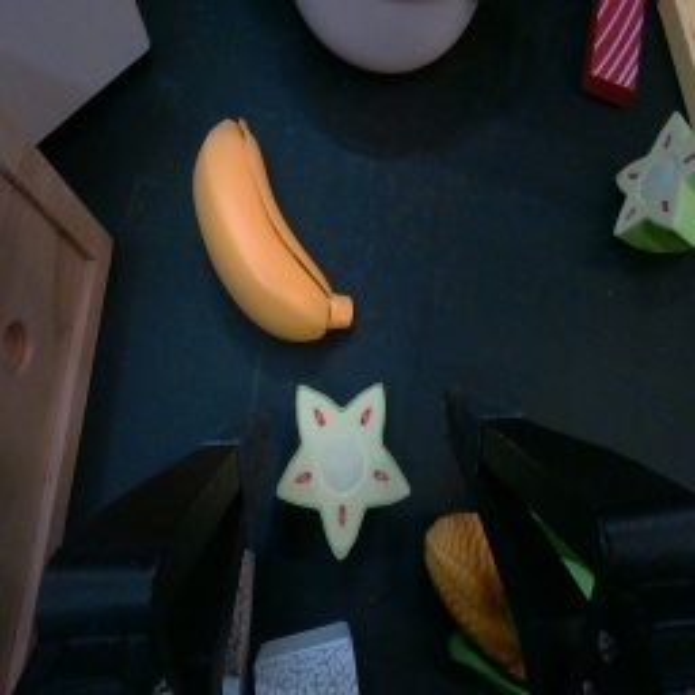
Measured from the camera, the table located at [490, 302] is 20 centimetres away.
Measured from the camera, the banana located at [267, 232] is 17 centimetres away.
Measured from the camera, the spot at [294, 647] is 15 centimetres away.
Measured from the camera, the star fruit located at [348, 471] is 15 centimetres away.
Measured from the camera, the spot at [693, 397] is 20 centimetres away.
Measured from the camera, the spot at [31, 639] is 16 centimetres away.
